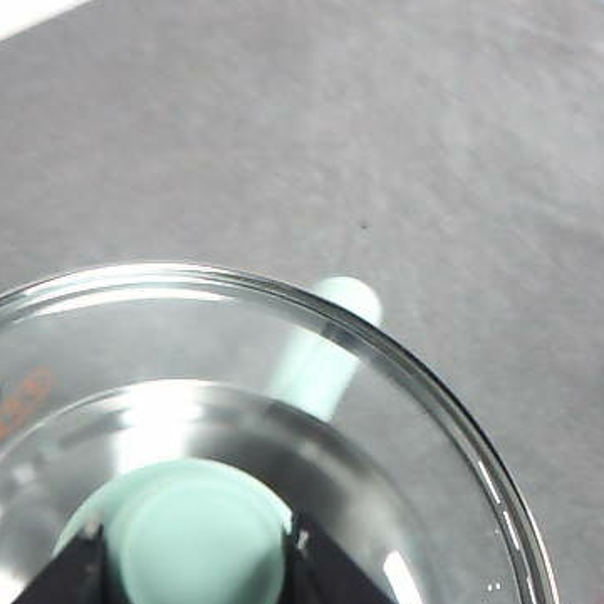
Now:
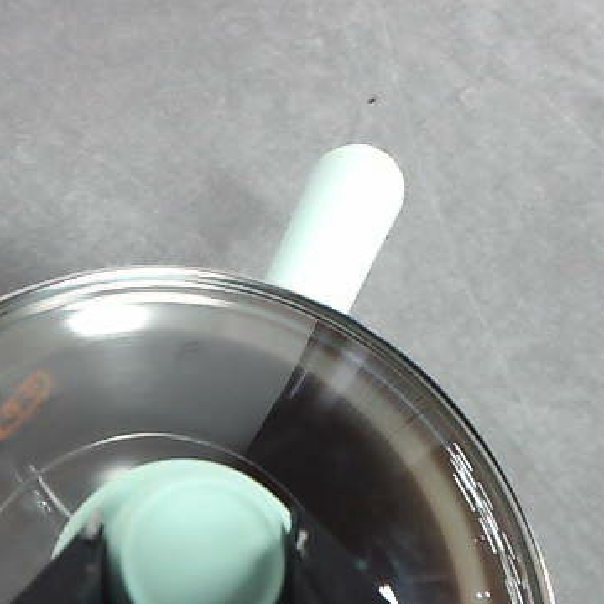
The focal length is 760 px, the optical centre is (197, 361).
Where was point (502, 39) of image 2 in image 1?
[475, 174]
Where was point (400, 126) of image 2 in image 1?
[387, 247]
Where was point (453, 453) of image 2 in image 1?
moved
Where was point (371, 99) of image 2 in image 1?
[363, 225]
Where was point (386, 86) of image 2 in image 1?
[375, 213]
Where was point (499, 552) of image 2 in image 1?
moved
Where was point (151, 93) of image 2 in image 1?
[178, 217]
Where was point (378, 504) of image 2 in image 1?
moved
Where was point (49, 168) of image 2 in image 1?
hidden
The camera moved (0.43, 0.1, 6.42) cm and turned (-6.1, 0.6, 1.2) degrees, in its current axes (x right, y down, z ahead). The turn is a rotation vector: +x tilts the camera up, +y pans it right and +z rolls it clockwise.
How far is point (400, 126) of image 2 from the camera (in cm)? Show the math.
Same point in image 1: (387, 247)
Lens distortion: small
Without the rotation = (387, 247) rotated by (6.1, -0.6, -1.2) degrees = (379, 159)
Disparity in y = 159 − 126 = 33 px
Pixels from centre = 159 − 361 = -202 px
Depth = (focal length × move down − pixels from centre × move ahead) ÷ disparity = (760 × 0.1 − (-202) × 6.42) ÷ 33 = (76 − (-1296.84)) ÷ 33 = 1372.84 ÷ 33 = 41.6 cm
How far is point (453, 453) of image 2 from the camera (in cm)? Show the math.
Same point in image 1: it moved, so can't triangulate
Depth by eye ≈ 17.0 cm
